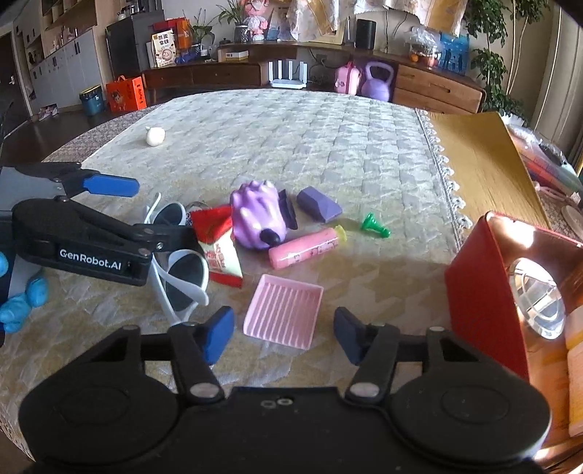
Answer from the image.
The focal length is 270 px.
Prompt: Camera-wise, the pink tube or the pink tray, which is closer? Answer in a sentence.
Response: The pink tray is in front.

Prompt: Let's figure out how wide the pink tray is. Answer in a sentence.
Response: I'd estimate 1.7 inches.

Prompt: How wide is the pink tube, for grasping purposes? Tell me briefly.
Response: About 0.6 inches, judging by the image.

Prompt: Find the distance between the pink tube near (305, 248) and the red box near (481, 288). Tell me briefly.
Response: Just about 4.9 inches.

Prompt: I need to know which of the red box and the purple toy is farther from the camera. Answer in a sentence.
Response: The purple toy is more distant.

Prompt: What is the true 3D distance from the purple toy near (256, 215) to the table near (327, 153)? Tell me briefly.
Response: Straight line: 6.9 inches.

